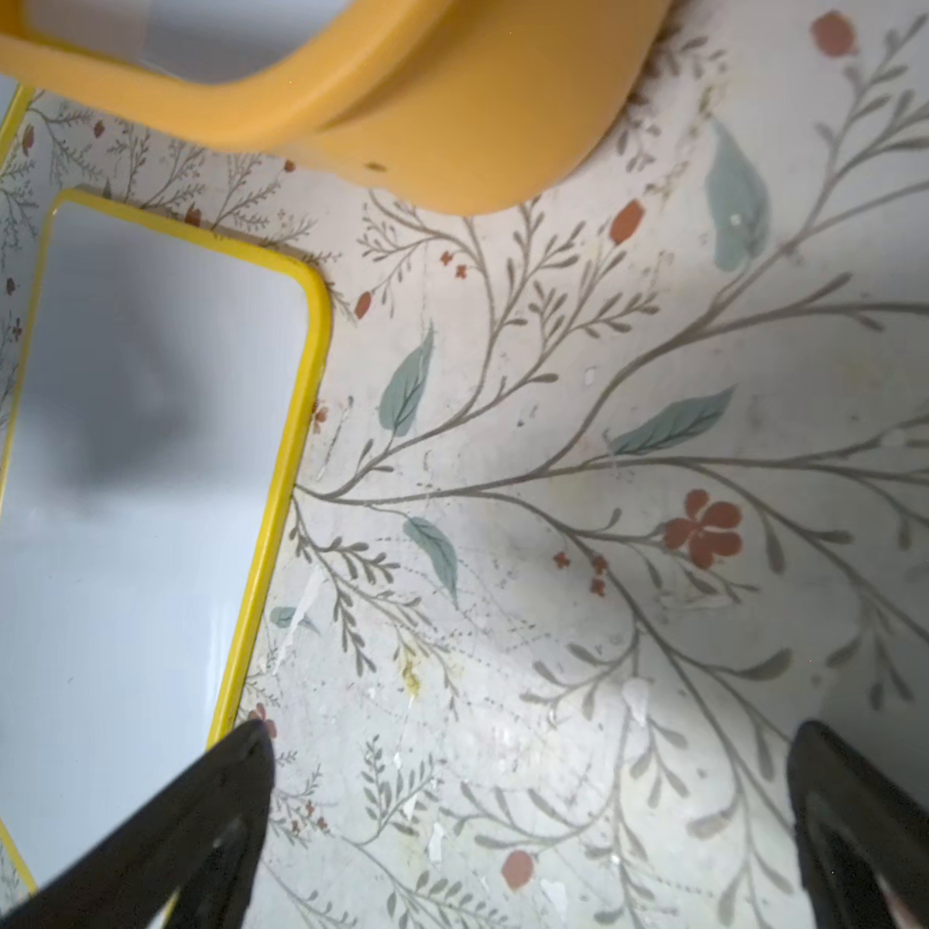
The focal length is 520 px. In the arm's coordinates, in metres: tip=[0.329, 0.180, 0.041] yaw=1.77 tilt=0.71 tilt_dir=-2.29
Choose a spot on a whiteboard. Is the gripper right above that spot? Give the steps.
Whiteboard: pixel (159, 392)
Where the gripper would land: (602, 696)
Error right in the picture ~ -0.191 m
Error up in the picture ~ 0.084 m
Picture right, in the arm's axes = (cos(yaw), sin(yaw)) = (cos(1.77), sin(1.77)) = (-0.198, 0.980)
Picture up, in the arm's axes = (-sin(yaw), cos(yaw)) = (-0.980, -0.198)
Move = error right * picture right + error up * picture up = -0.191 * (-0.198, 0.980) + 0.084 * (-0.980, -0.198) = (-0.045, -0.204) m
New position = tip + move = (0.329, 0.180) + (-0.045, -0.204) = (0.284, -0.024) m
Length of the move = sqrt((-0.045)**2 + (-0.204)**2) = 0.209 m
Lined up (within 0.02 m)? 0.209 >= 0.02, so no
